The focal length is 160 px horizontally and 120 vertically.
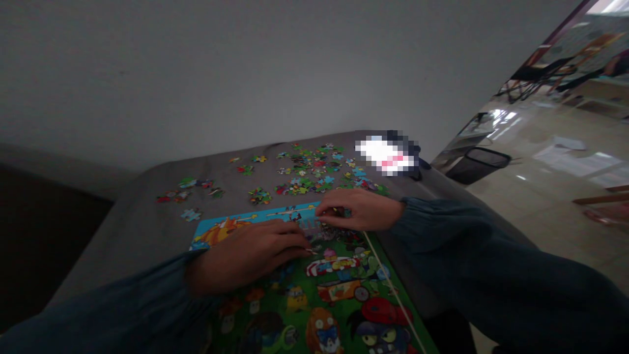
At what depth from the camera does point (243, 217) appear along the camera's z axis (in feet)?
0.98

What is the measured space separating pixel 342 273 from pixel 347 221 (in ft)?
0.32

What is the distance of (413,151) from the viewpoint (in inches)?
13.57

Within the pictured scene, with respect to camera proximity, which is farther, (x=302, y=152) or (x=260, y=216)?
(x=302, y=152)

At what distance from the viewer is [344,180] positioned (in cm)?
35.8

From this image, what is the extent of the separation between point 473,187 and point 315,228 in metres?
1.48

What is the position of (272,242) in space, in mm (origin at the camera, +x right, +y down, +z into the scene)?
(-49, 92, 167)

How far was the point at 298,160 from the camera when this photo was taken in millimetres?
416

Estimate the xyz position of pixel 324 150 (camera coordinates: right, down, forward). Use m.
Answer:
(0.015, -0.102, 0.444)

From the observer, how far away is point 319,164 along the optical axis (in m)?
0.40

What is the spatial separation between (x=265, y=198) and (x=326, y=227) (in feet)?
0.48

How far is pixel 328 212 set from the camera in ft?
0.80

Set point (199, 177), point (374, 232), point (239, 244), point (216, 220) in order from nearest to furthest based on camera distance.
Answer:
point (239, 244)
point (374, 232)
point (216, 220)
point (199, 177)

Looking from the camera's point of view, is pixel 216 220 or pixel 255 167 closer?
pixel 216 220

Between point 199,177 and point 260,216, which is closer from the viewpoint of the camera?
point 260,216

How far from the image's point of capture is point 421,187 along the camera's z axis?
1.086 ft

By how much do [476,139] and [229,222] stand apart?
5.357ft

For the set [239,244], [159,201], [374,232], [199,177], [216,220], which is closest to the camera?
[239,244]

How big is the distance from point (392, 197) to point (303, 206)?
0.18 m

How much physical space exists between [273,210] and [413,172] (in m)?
0.31

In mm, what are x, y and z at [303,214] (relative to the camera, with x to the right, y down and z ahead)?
(-29, 93, 299)

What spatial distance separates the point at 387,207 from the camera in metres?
0.21

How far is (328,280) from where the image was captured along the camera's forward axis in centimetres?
21.6
